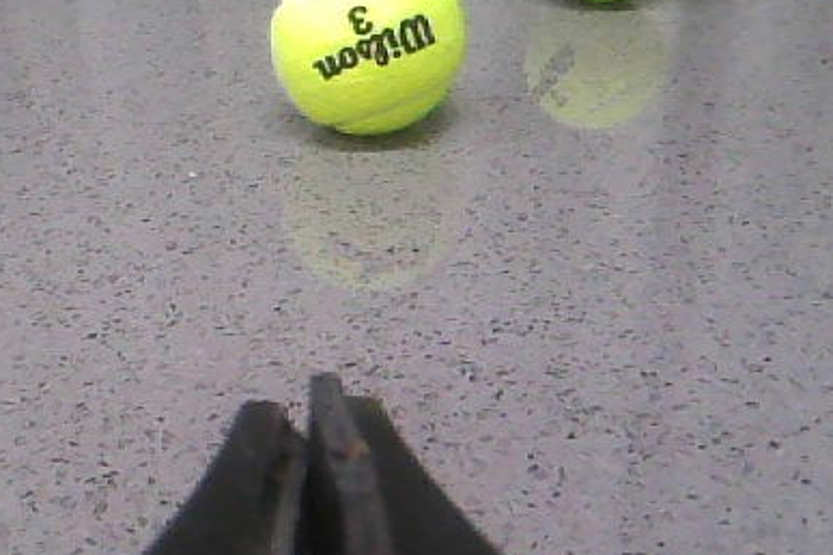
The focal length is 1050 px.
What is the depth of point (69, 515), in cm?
21.2
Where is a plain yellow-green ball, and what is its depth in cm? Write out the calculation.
Position in the image: (366, 31)
Edge pixels: (272, 36), (463, 36)
Size in pixels = 463 - 272 = 191 px
Physical size ~ 6.5 cm
Distance = focal length * physical size / size in pixels = 1050 * 6.5 / 191 = 35.7 cm
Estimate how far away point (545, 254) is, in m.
0.295
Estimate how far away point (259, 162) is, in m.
0.362
